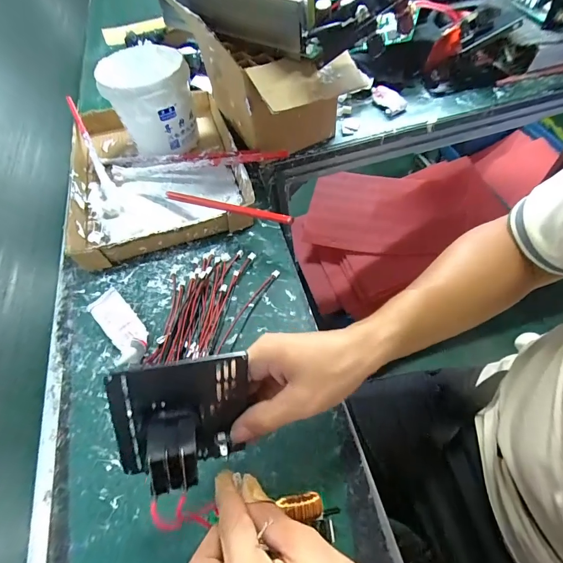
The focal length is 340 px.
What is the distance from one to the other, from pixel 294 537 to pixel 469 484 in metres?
0.294

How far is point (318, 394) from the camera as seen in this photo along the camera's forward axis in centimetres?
24.4

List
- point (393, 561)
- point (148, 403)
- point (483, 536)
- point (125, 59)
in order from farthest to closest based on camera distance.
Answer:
1. point (125, 59)
2. point (483, 536)
3. point (393, 561)
4. point (148, 403)

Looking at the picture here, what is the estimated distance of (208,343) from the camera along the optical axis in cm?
37.6

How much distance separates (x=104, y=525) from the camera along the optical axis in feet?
0.984

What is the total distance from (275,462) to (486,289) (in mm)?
250

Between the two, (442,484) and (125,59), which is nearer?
(442,484)

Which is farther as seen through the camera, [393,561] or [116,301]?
[116,301]

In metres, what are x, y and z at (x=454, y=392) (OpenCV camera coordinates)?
(0.228, 0.146, 0.452)

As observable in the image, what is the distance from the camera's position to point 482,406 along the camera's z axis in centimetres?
42.4

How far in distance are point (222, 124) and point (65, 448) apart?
49.7 cm

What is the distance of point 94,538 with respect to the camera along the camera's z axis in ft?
0.971

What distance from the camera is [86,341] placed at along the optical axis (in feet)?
1.286

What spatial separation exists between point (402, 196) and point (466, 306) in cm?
74.7

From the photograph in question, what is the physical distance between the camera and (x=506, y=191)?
4.074 feet

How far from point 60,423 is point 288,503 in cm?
23.8

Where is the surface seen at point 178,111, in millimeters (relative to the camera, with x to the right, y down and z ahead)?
(-153, -254, 509)

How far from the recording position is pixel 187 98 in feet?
1.706

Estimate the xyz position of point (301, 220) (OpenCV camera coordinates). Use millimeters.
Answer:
(62, -183, 1021)

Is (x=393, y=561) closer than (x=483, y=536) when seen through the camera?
Yes

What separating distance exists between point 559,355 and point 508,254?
0.104 meters

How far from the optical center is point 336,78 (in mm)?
403

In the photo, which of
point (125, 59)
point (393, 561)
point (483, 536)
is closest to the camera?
point (393, 561)
